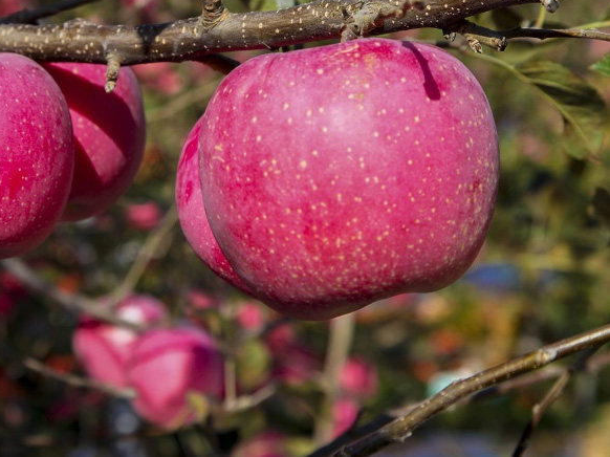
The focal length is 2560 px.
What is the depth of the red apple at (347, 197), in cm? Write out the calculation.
Edge pixels: (199, 178), (498, 178)
Physical span ≈ 9.1 cm
Apparent span = 498 − 199 = 299 px
Distance from the camera = focal length × physical span / apparent span = 2560 × 9.1 / 299 = 77.9 cm
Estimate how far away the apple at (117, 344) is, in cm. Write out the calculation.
Edge pixels: (142, 295), (95, 380)
Physical span ≈ 5.6 cm
Apparent span = √((142 − 95)² + (380 − 295)²) = 97 px
Distance from the camera = focal length × physical span / apparent span = 2560 × 5.6 / 97 = 147.8 cm
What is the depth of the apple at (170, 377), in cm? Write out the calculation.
Edge pixels: (175, 327), (175, 427)
Physical span ≈ 5.2 cm
Apparent span = 427 − 327 = 100 px
Distance from the camera = focal length × physical span / apparent span = 2560 × 5.2 / 100 = 133.1 cm
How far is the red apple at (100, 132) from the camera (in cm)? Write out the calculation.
Edge pixels: (76, 62), (95, 216)
Physical span ≈ 5.3 cm
Apparent span = √((95 − 76)² + (216 − 62)²) = 155 px
Distance from the camera = focal length × physical span / apparent span = 2560 × 5.3 / 155 = 87.5 cm
